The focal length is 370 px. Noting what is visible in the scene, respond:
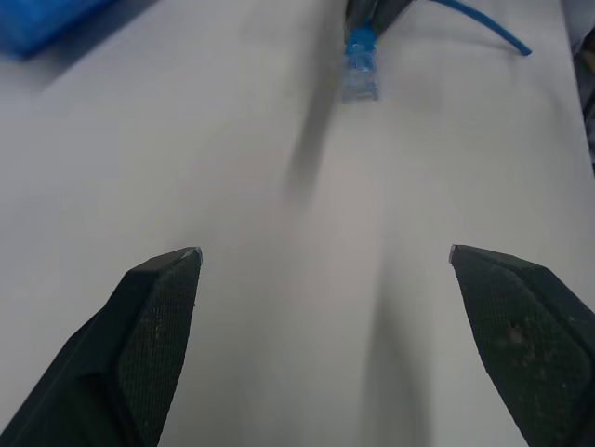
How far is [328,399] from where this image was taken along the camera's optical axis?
0.113 meters

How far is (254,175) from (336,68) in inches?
3.64

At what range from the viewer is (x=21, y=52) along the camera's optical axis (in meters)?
0.174

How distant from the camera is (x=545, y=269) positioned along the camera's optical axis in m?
0.075

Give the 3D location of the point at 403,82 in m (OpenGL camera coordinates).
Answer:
(0.061, 0.081, -0.208)

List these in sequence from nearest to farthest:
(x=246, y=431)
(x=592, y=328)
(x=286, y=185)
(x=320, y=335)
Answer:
(x=592, y=328) → (x=246, y=431) → (x=320, y=335) → (x=286, y=185)

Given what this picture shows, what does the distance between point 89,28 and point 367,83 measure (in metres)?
0.157

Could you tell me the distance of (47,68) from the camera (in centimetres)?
17.8

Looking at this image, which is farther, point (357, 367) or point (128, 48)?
point (128, 48)

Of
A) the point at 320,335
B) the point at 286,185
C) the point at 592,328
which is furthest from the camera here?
the point at 286,185

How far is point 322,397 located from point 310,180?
0.088 metres

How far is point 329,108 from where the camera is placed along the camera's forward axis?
190mm

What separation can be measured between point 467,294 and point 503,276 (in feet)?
0.058

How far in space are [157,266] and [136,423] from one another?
0.031 metres

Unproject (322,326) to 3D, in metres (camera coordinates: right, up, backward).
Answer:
(0.008, -0.035, -0.126)

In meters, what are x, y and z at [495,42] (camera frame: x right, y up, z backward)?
(0.134, 0.124, -0.245)

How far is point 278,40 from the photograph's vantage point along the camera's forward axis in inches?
8.47

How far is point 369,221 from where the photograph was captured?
0.154 meters

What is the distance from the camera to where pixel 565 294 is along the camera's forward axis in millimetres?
68

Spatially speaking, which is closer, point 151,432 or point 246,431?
point 151,432

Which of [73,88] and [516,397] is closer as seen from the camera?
[516,397]

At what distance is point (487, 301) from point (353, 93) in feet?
0.477

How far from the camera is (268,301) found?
12.6cm
